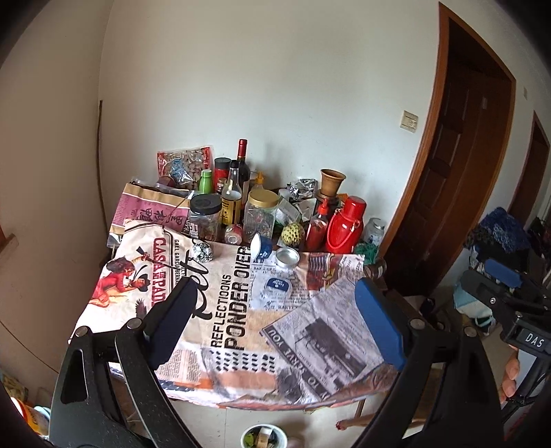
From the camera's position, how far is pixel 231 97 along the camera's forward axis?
2.267 ft

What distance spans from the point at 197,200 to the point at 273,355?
16.99 inches

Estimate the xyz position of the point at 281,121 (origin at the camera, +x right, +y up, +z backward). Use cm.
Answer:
(2.1, 39.0, -75.3)

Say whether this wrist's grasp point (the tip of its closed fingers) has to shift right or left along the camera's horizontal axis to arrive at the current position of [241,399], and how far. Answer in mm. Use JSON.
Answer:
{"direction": "left", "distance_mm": 61}

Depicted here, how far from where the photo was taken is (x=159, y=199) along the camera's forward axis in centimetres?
61.8

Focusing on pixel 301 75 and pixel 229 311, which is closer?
pixel 229 311

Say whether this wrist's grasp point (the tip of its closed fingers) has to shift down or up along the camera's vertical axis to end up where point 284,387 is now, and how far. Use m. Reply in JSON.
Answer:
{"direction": "down", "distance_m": 0.275}

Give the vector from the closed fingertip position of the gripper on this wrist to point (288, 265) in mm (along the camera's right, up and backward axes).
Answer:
(37, -87, -460)

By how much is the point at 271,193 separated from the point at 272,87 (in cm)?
42.1

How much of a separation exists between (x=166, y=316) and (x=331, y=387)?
1.312 feet

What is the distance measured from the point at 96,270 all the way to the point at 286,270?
39.66 inches

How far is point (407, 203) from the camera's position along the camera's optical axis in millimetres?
945

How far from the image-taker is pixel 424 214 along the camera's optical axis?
1534mm

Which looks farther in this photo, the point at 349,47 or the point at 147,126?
the point at 147,126

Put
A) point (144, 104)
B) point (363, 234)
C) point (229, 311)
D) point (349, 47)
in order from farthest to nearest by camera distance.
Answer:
1. point (363, 234)
2. point (144, 104)
3. point (349, 47)
4. point (229, 311)

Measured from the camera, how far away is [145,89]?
2.044 feet

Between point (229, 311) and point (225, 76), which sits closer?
point (229, 311)

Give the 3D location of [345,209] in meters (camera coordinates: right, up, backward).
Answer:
(0.206, 0.039, -0.598)

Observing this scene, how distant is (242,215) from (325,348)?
1.652ft

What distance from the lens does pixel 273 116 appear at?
74.1 centimetres

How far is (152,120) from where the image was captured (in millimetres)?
701

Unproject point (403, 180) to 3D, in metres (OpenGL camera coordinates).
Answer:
(0.624, 0.207, -0.890)

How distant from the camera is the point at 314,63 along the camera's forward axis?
24.47 inches

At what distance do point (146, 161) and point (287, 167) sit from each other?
635 mm

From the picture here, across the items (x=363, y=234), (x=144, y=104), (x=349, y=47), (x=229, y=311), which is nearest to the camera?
(x=229, y=311)

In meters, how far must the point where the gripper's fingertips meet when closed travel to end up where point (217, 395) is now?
0.330

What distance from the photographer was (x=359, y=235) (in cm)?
60.4
